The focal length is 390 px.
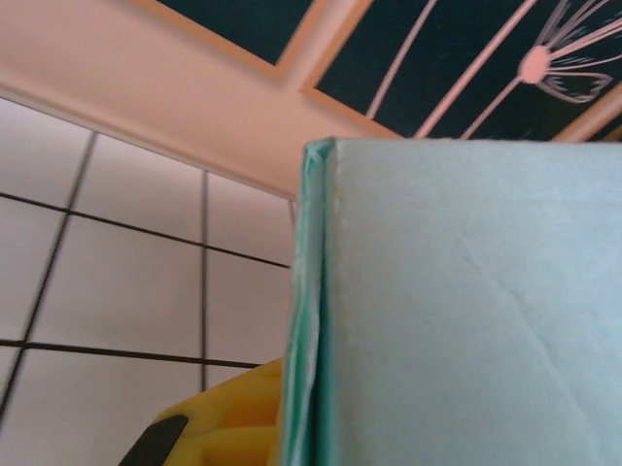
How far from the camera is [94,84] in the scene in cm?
33.5

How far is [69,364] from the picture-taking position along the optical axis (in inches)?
8.21

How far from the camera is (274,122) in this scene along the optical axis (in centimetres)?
39.6

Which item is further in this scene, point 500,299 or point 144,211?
point 144,211

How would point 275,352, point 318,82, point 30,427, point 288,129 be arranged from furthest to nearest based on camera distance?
point 288,129
point 318,82
point 275,352
point 30,427

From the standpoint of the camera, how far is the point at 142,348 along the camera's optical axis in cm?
23.7

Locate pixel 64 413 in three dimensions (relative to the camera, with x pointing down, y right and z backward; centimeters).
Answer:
(9.1, -12.5, -19.4)

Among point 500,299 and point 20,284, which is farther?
point 20,284

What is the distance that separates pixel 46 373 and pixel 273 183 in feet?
0.956

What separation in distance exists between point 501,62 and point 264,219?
0.950ft

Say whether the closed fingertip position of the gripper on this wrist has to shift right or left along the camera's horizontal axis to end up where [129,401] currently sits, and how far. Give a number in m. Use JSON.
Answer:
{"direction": "left", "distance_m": 0.102}

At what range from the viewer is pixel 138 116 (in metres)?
0.360

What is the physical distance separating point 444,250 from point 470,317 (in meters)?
0.013

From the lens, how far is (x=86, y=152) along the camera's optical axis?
0.311 m

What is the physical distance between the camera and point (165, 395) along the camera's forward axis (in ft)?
0.743

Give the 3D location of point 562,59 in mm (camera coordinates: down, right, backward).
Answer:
(-184, 265, -398)

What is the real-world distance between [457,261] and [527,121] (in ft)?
1.543

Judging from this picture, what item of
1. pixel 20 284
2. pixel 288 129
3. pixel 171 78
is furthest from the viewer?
pixel 288 129

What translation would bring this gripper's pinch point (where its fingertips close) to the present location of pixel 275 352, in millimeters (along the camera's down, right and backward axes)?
(55, -27, -197)

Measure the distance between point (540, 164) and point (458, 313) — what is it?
4.4cm

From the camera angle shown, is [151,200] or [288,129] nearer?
[151,200]

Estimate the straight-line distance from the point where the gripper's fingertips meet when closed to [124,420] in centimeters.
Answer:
16.5

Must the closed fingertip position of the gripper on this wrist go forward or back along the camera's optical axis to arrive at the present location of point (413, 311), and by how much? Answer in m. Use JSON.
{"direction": "back", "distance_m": 0.032}

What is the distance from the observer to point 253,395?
7.2cm

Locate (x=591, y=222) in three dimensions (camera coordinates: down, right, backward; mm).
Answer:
(-2, 56, -75)

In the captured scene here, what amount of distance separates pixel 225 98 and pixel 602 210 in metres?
0.345

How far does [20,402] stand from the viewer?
0.187 metres
